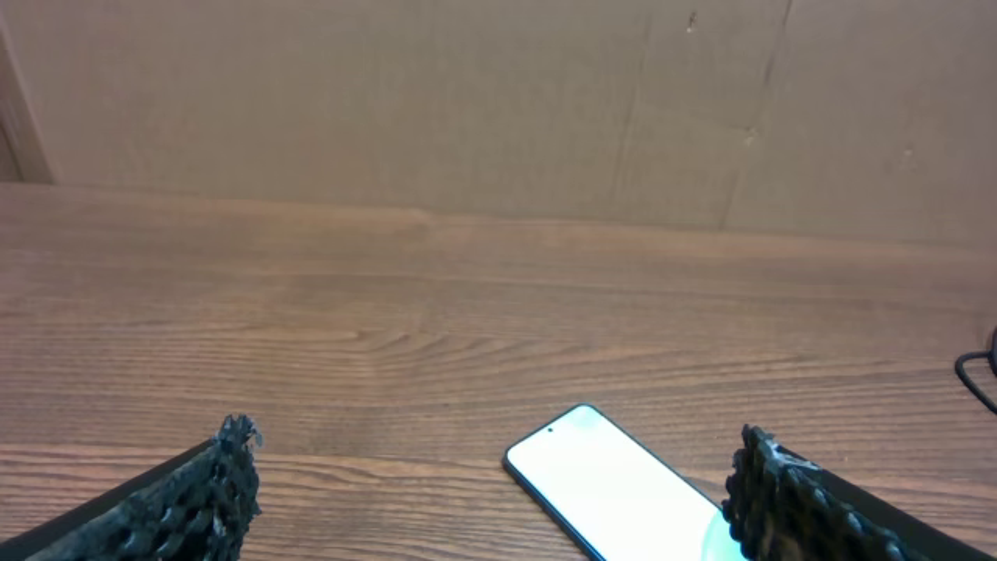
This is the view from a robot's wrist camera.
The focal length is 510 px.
In 3D, how far are the fingertips from the phone?
a) 115 mm b) 63 mm c) 388 mm d) 211 mm
d) 211 mm
